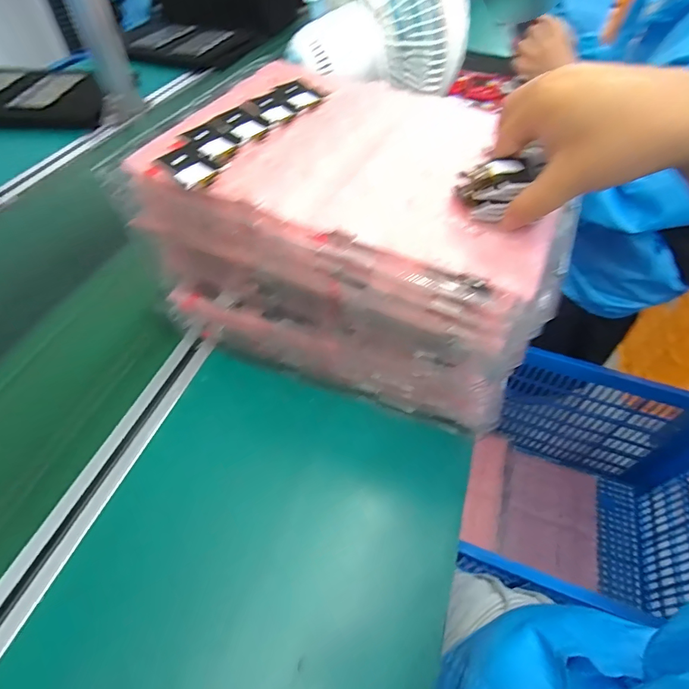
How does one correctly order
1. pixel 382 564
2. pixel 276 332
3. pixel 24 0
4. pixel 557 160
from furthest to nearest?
pixel 24 0 > pixel 276 332 > pixel 382 564 > pixel 557 160

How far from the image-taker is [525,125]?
246 millimetres

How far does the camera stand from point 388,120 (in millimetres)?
365

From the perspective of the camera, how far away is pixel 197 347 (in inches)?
18.11

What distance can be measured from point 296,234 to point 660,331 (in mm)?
1347

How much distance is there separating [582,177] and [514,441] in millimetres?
1083

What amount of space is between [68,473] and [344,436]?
0.278m

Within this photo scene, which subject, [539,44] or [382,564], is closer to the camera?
[382,564]

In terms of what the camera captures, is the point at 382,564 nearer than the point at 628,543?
Yes

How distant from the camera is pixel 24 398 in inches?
17.20

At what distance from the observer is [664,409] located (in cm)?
91.5

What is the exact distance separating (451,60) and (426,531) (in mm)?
490

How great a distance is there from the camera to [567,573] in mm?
1001

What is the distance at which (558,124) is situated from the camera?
0.227 metres

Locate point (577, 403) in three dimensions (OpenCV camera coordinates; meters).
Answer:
(0.575, 0.146, 1.008)

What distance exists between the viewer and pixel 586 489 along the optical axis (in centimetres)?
113.8

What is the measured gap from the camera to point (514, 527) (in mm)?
1029

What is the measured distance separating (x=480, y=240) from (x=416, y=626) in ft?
0.976

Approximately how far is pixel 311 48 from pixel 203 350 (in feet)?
1.148

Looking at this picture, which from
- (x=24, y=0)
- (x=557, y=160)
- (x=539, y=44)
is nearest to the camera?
(x=557, y=160)

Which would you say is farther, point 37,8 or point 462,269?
point 37,8

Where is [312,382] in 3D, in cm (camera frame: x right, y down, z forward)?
(-3.4, 4.0, 43.0)

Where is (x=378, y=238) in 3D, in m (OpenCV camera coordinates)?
(0.023, -0.072, 0.275)
